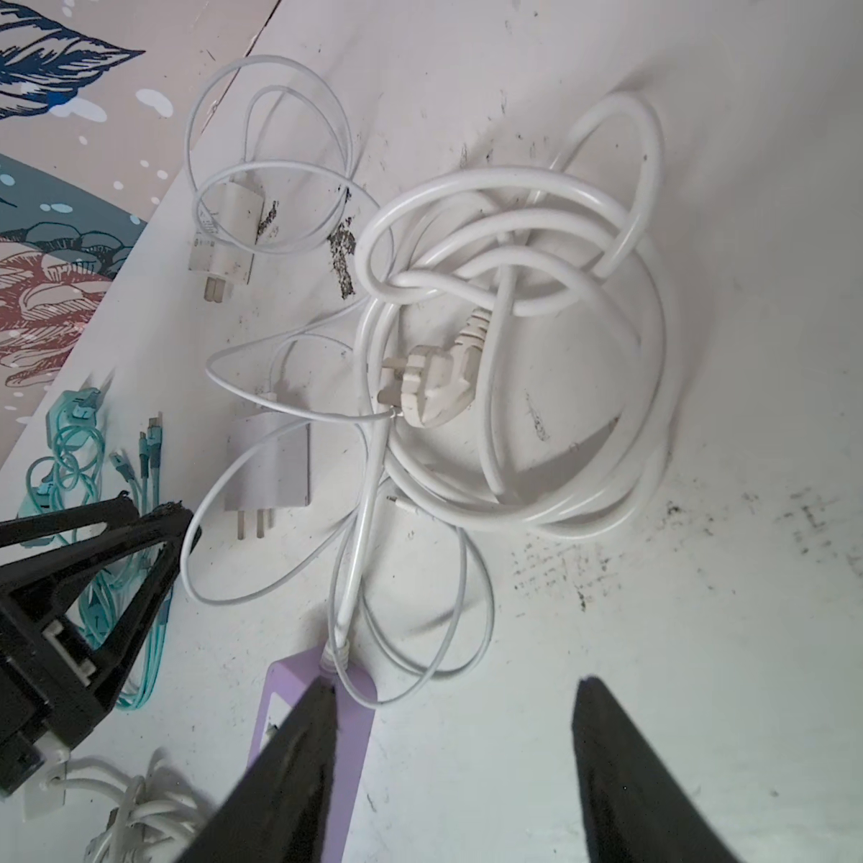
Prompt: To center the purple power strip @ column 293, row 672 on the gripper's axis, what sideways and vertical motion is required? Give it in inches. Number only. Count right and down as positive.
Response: -3.0, 4.6

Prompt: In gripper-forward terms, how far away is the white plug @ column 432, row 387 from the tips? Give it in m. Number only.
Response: 0.131

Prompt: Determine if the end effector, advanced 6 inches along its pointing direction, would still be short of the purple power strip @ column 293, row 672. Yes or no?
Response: no

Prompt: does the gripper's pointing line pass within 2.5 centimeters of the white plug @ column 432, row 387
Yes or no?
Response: yes

